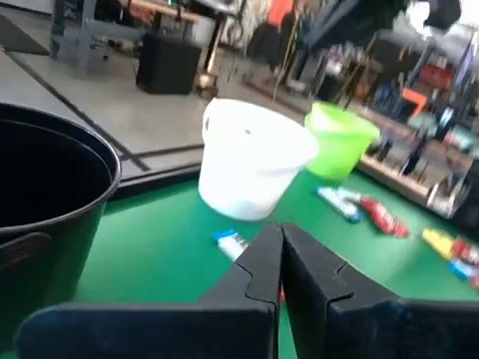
Is the white bucket near (237, 188) positioned less than 20 inches from the arm's fingertips? (yes/no)
=> Yes.
To grab the black bucket near (26, 170), do I steer left or right?
=> Left.
What distance along the pointing axis separates the jaws from the black bucket near (26, 170) (inches)?
=> About 5.7 inches.
